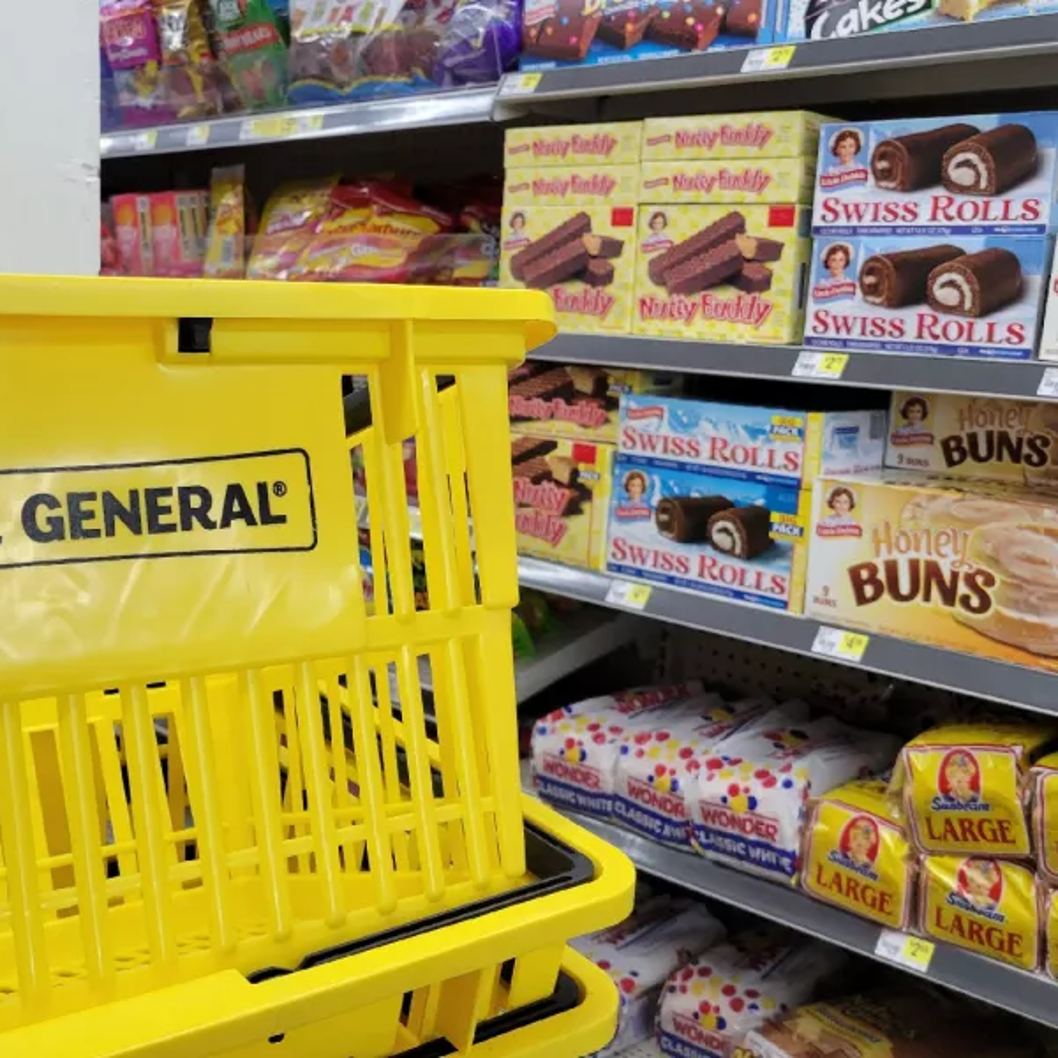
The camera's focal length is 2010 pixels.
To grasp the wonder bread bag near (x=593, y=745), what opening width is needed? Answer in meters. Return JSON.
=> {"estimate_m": 0.11}
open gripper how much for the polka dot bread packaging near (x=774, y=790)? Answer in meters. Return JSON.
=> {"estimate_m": 0.12}
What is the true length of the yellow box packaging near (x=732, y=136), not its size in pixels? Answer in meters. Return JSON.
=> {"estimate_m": 0.16}
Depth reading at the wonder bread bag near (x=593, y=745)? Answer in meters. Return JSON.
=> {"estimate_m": 2.02}
